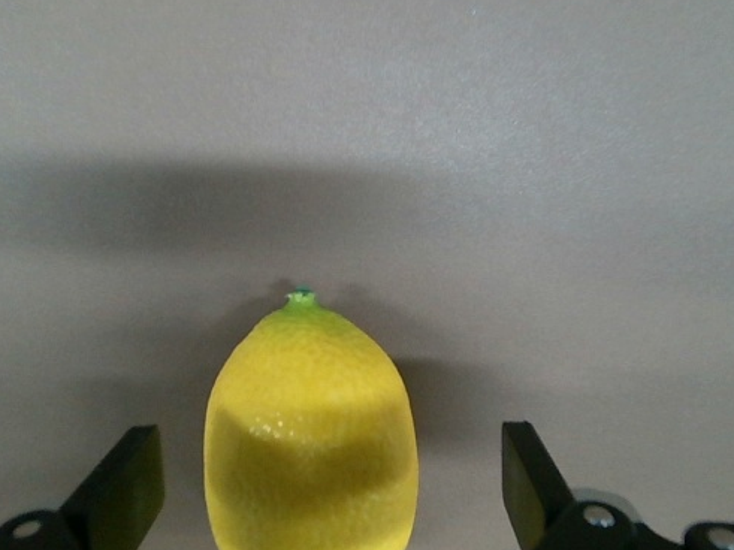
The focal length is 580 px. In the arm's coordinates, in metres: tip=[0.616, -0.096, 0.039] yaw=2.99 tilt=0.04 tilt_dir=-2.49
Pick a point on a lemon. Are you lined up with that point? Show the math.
Lemon: at (311, 438)
Spot straight below the gripper: (333, 432)
Error right in the image ≈ -0.005 m
Error up in the image ≈ 0.006 m
Image right, in the arm's axes = (cos(yaw), sin(yaw)) = (cos(2.99), sin(2.99)) = (-0.989, 0.151)
Image up, in the arm's axes = (-sin(yaw), cos(yaw)) = (-0.151, -0.989)
Move = error right × image right + error up × image up = -0.005 × (-0.989, 0.151) + 0.006 × (-0.151, -0.989) = (0.004, -0.007) m
New position = tip + move = (0.616, -0.096) + (0.004, -0.007) = (0.620, -0.103) m
Distance to move = √(0.004² + (-0.007)²) = 0.008 m
Lined up (within 0.02 m)? 0.008 < 0.02, so yes
